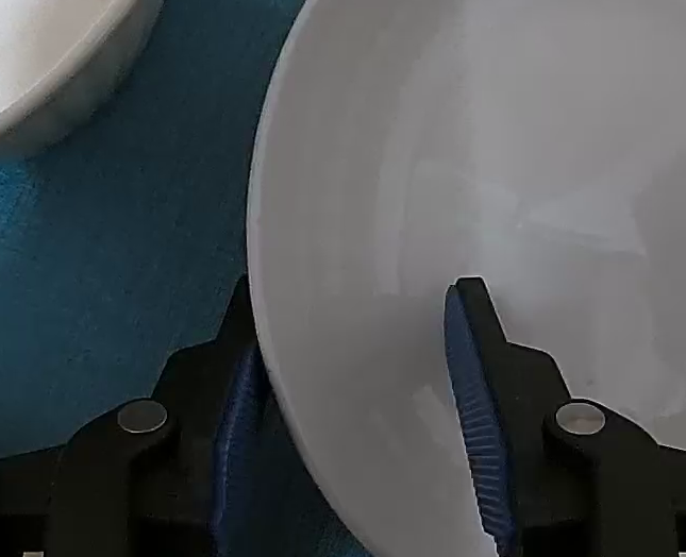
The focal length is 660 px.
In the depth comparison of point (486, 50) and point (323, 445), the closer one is point (323, 445).
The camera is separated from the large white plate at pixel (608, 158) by 0.138 metres.
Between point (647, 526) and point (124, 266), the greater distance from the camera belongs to point (124, 266).
